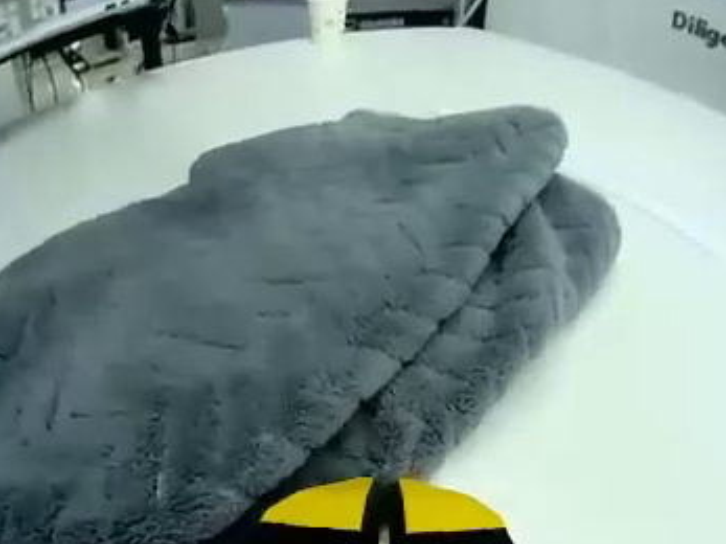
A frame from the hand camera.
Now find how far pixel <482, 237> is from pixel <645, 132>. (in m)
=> Estimated: 0.389 meters.
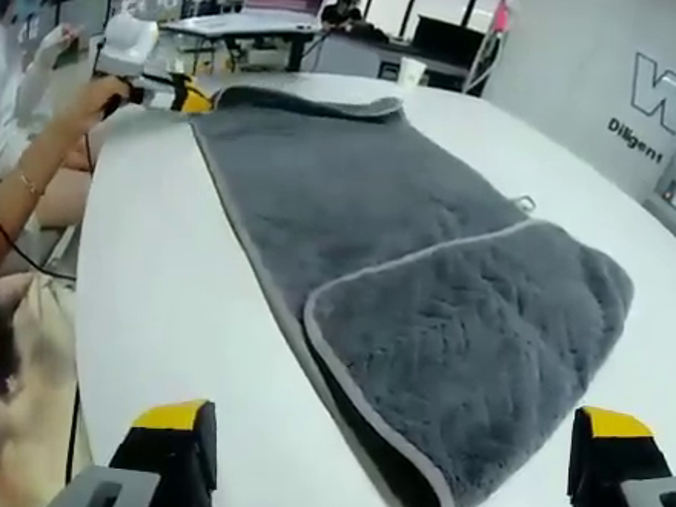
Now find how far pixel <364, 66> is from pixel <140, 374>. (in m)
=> Estimated: 2.424 meters.
